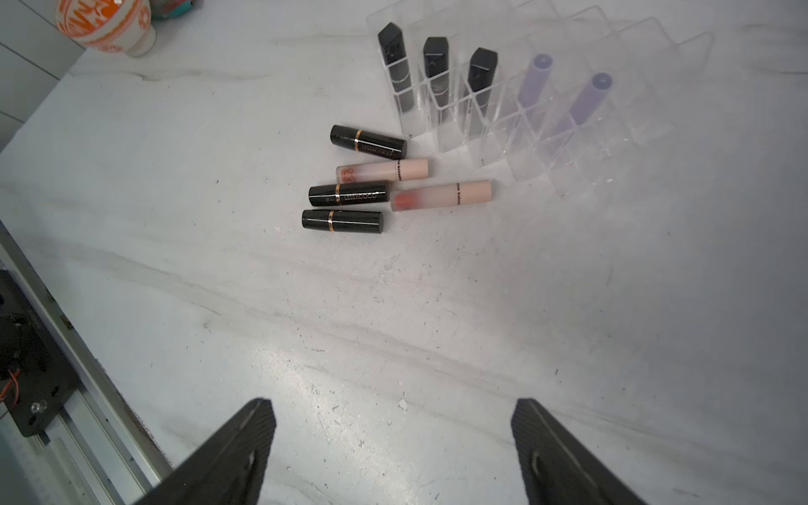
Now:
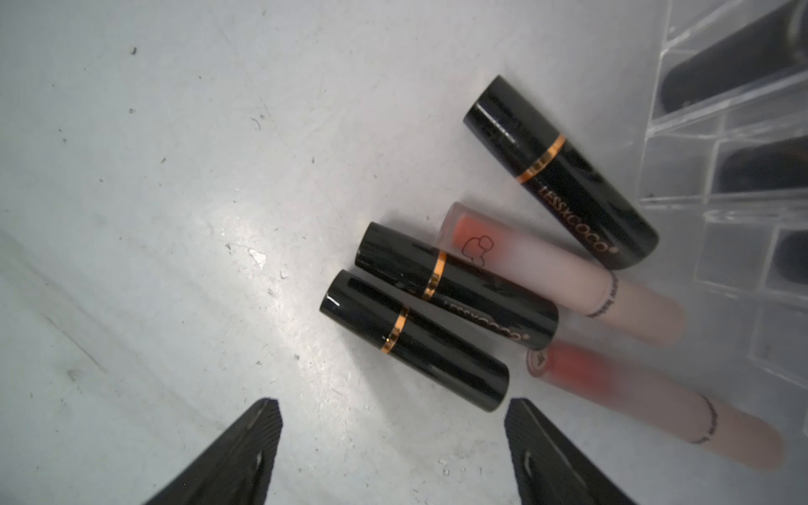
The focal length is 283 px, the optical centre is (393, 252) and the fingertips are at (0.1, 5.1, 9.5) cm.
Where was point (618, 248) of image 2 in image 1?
[394, 151]
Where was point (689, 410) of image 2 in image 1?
[449, 193]
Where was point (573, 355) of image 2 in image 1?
[402, 197]
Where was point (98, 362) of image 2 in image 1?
[217, 312]
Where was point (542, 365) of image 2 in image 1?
[394, 206]
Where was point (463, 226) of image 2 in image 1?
[343, 172]
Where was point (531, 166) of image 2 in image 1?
[355, 142]
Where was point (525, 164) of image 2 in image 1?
[354, 143]
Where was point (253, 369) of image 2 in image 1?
[286, 277]
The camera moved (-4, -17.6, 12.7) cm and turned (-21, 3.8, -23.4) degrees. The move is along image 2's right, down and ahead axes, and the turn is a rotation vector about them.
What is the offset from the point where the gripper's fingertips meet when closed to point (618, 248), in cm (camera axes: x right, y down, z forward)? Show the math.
In image 1: (394, 151)
Lens distortion: small, but non-square pixels can throw off triangulation
Depth by eye ~ 10.2 cm
Right of the camera = (x - centre x) * depth / focal length = (618 - 393) * 10.2 / 283 = 8.1 cm
Down from the camera = (y - centre y) * depth / focal length = (248 - 252) * 10.2 / 283 = -0.1 cm
From the fingertips = (right, down, depth) - fingertips = (8.1, -0.1, 10.2) - (0.1, 5.1, 9.5) = (8.0, -5.2, 0.7) cm
Between the fingers? no
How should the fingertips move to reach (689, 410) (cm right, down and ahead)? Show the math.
In image 1: (449, 193)
Lens distortion: small
Without the rotation = (449, 193) rotated by (21, -3.8, 23.4) degrees = (480, 104)
Disparity in y = 104 - 410 = -306 px
Pixels from centre = 104 - 252 = -148 px
Depth = (focal length * move down - pixels from centre * move ahead) / disparity = (283 * (-17.6) - (-148) * 12.7) / (-306) = (-4980.8 - (-1879.6)) / (-306) = -3101.2 / (-306) = 10.1 cm
Right of the camera ~ 10.6 cm
Down from the camera ~ 5.3 cm
From the fingertips = (right, down, depth) - fingertips = (10.6, 5.3, 10.1) - (0.1, 5.1, 9.5) = (10.5, 0.2, 0.6) cm
Between the fingers? no
